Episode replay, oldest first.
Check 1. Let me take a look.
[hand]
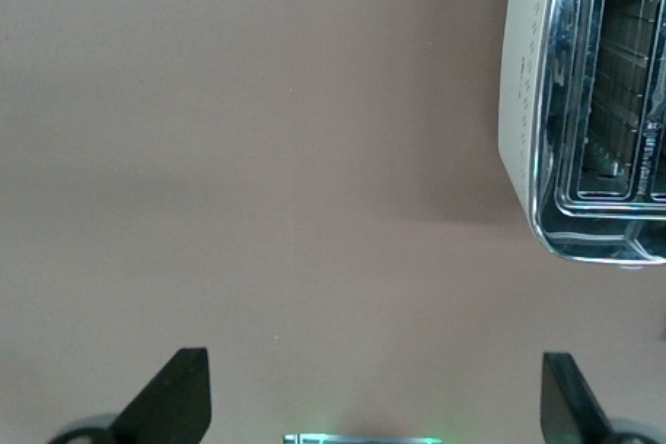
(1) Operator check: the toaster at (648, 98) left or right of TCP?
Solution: right
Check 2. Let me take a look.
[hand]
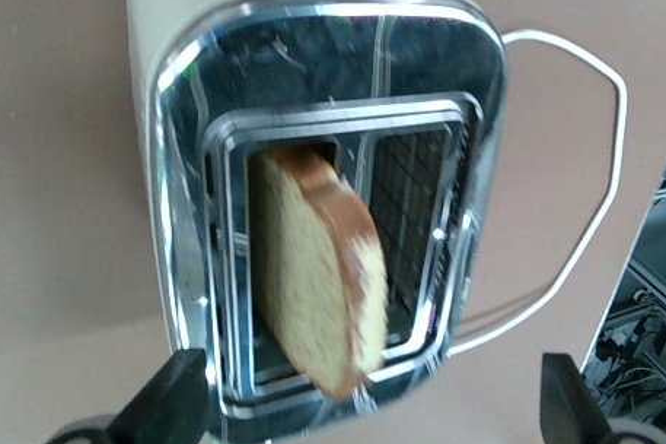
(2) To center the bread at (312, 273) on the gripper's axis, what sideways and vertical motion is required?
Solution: The offset is 3.1 centimetres to the left and 0.6 centimetres up.
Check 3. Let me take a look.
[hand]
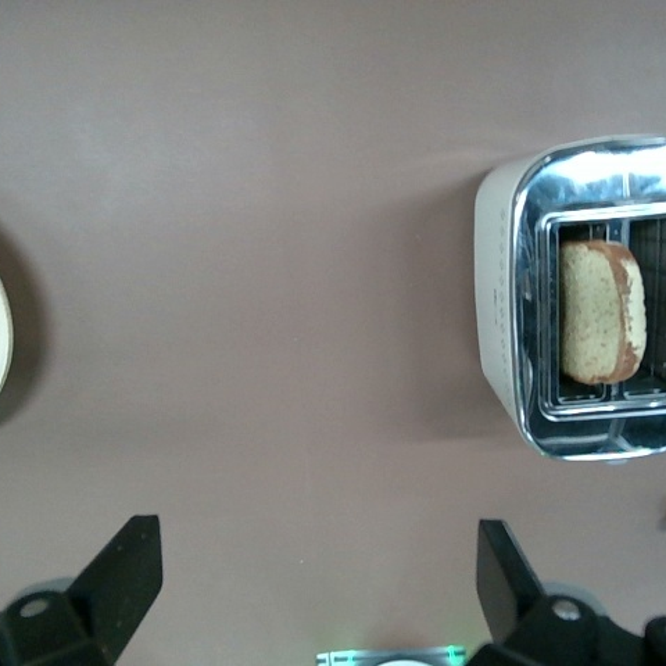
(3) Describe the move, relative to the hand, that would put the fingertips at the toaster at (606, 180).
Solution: It's 18.8 centimetres to the right, 14.3 centimetres up and 23.2 centimetres forward.
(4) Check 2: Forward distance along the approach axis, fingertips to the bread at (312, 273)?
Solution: 6.6 centimetres ahead.
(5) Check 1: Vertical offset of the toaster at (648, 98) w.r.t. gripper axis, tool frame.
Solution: About 7.5 centimetres up.
